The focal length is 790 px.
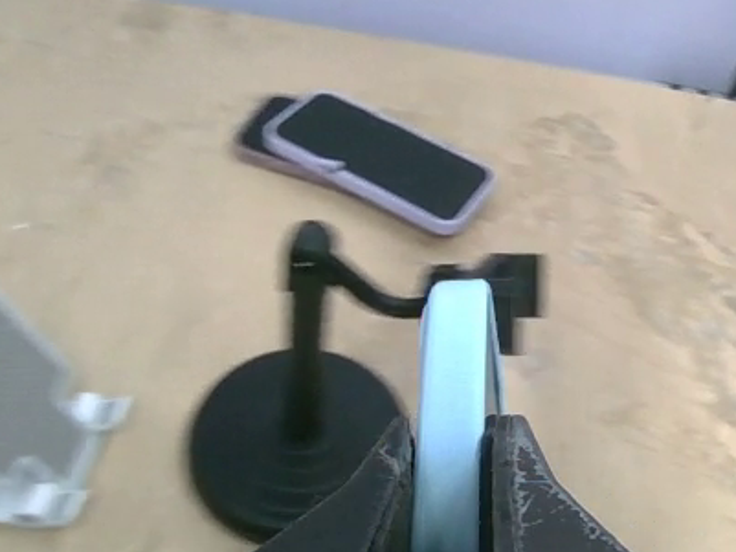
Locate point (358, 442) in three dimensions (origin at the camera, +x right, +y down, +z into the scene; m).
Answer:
(-0.003, 0.085, 0.405)

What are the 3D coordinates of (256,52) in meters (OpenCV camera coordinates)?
(-0.087, -0.182, 0.674)

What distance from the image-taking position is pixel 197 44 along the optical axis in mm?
673

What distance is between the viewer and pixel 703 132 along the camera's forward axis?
2.193ft

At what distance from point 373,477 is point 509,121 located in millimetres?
566

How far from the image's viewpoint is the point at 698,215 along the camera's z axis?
0.586 metres

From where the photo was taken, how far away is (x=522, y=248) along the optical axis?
0.539 meters

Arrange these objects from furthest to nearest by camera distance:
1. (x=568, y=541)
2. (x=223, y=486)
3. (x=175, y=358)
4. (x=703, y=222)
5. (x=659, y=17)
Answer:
(x=659, y=17)
(x=703, y=222)
(x=175, y=358)
(x=223, y=486)
(x=568, y=541)

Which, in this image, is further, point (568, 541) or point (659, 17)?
point (659, 17)

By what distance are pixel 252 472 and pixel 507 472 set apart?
0.297 m

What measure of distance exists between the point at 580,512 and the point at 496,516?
0.035 ft

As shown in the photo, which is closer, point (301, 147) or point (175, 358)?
point (175, 358)

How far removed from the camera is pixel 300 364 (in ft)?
1.180

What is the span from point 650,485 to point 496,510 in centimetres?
35.7

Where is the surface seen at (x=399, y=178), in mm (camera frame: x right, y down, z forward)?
(23, -65, 541)

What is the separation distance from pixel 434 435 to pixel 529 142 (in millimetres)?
531

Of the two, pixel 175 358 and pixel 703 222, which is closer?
pixel 175 358

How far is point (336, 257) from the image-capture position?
314 millimetres

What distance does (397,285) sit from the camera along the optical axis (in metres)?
0.506

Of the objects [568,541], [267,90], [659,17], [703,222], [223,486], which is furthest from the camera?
[659,17]

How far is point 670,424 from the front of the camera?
445 millimetres

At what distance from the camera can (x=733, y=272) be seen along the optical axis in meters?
0.544

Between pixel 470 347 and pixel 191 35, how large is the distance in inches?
23.49
